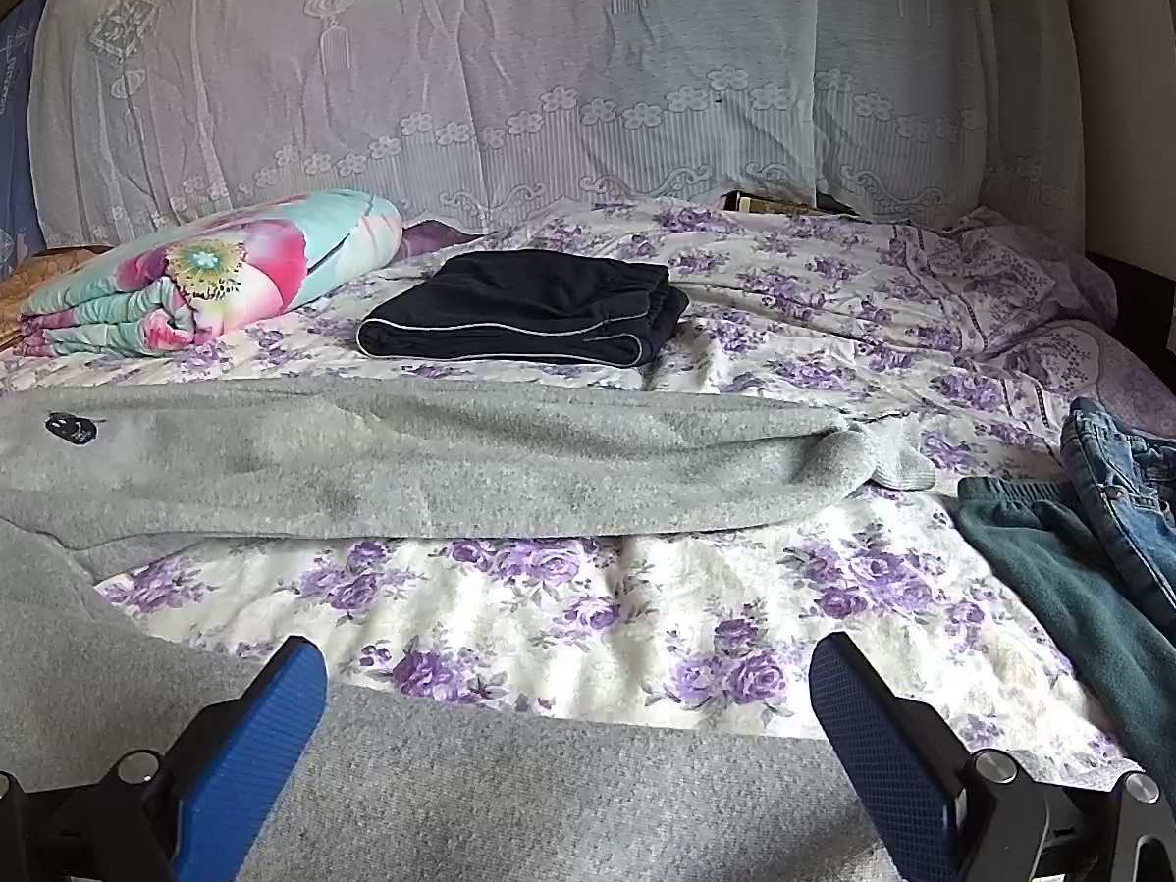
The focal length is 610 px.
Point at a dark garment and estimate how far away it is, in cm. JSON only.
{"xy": [524, 305], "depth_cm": 54.5}
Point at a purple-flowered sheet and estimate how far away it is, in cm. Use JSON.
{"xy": [977, 327], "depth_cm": 53.9}
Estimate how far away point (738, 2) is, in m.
0.577
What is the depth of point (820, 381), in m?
0.481
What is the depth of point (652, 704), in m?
0.191
